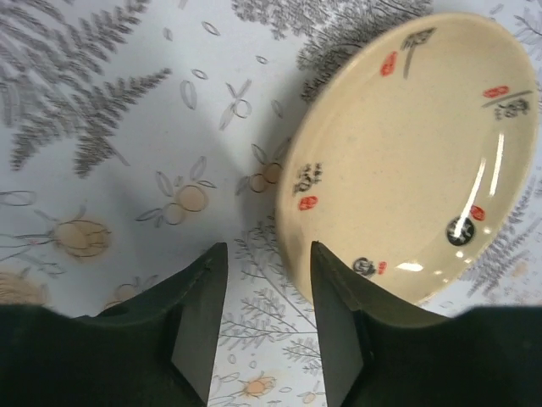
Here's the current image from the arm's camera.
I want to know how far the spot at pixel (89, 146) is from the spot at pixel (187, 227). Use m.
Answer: 0.049
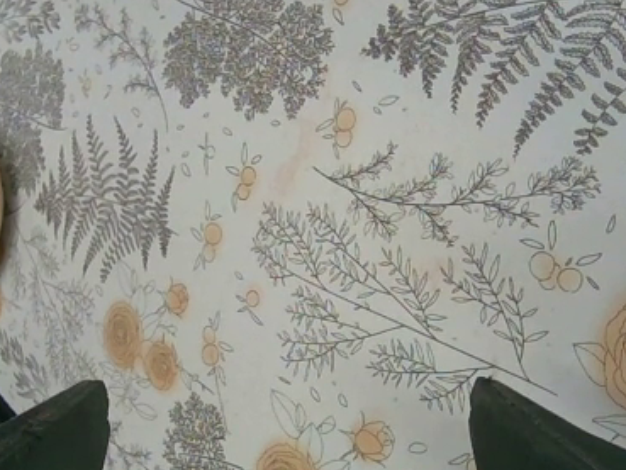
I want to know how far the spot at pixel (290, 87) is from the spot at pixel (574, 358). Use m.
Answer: 0.170
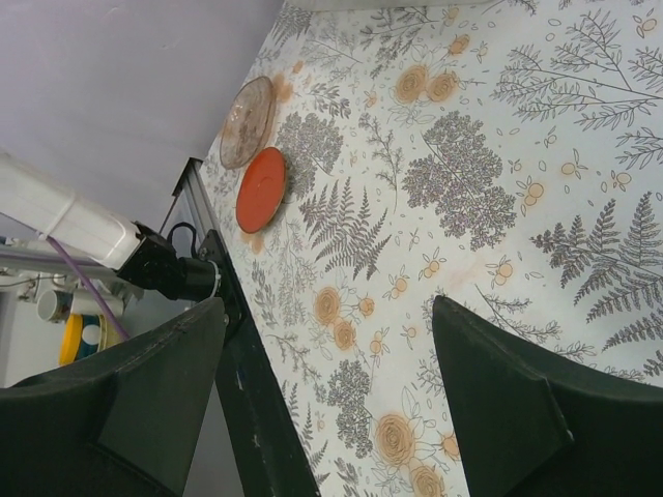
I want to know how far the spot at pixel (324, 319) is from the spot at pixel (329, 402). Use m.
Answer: 0.082
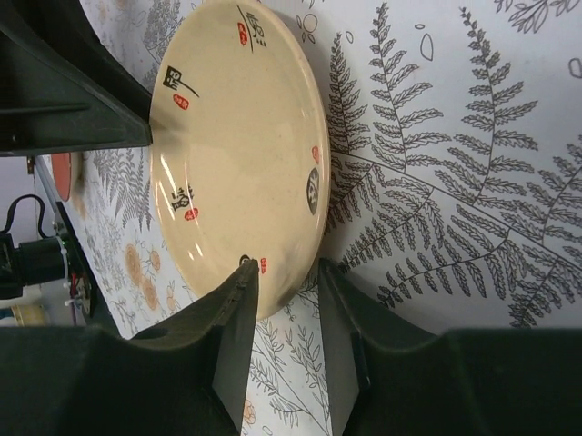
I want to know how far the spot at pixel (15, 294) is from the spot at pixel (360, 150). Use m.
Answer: 0.523
